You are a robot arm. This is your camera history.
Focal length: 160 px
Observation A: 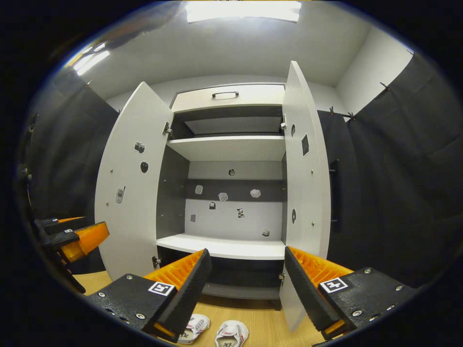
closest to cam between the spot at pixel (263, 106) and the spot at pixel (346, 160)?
the spot at pixel (263, 106)
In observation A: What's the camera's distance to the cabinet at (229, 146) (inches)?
25.3 in
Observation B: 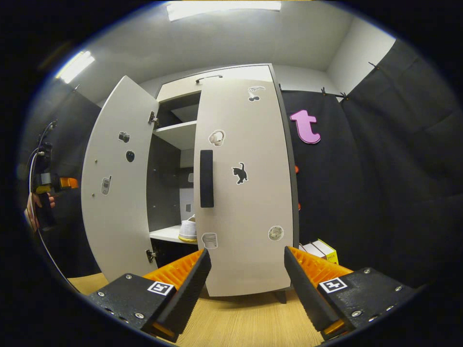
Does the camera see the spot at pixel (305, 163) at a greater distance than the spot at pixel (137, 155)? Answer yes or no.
yes
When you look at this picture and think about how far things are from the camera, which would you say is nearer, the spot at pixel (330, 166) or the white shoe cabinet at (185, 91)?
the white shoe cabinet at (185, 91)
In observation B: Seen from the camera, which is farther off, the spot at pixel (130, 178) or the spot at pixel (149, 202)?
the spot at pixel (149, 202)
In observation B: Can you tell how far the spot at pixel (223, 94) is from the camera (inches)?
20.3 in
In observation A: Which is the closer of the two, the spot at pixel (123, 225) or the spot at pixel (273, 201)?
the spot at pixel (123, 225)
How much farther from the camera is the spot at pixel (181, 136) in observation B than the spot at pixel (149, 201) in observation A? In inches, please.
6.4 in
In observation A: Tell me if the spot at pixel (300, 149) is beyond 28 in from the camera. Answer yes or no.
no
